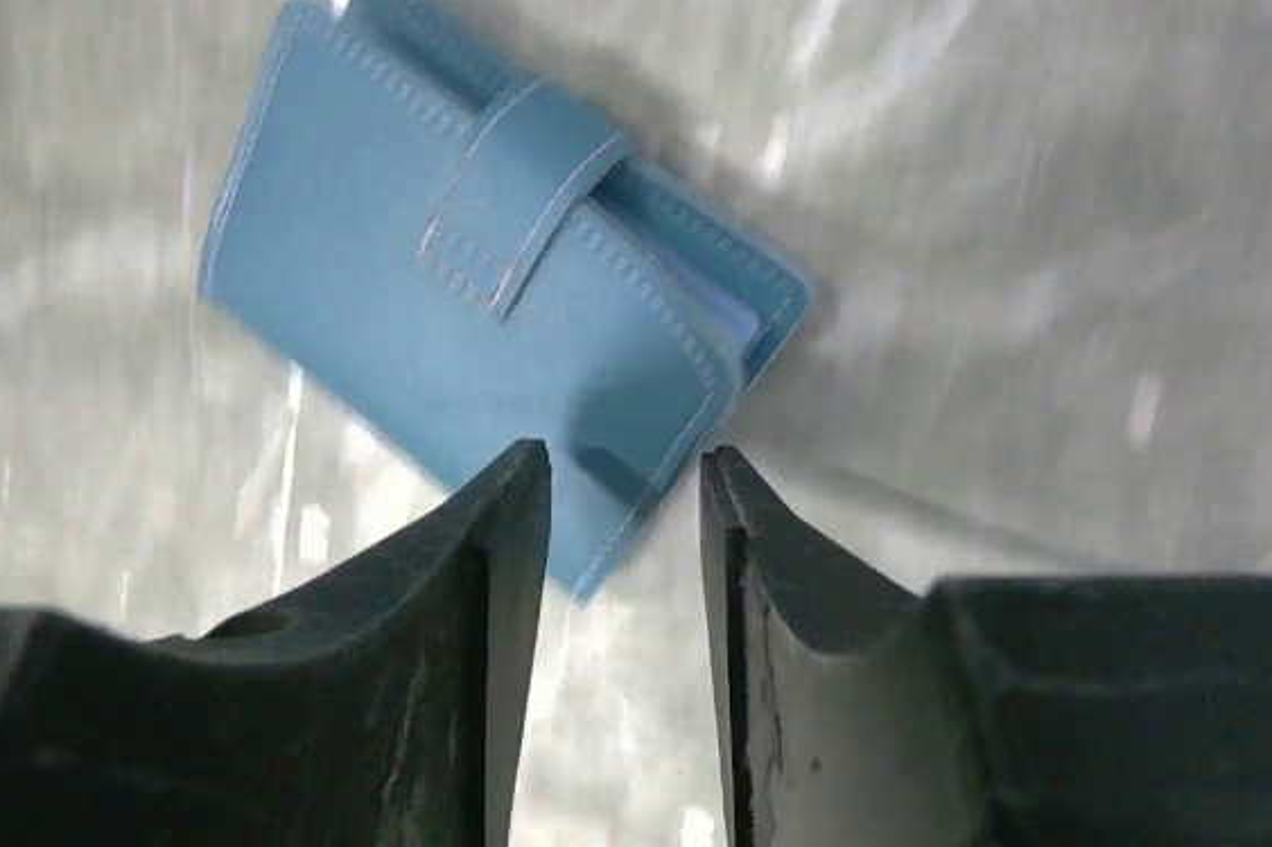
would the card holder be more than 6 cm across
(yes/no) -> yes
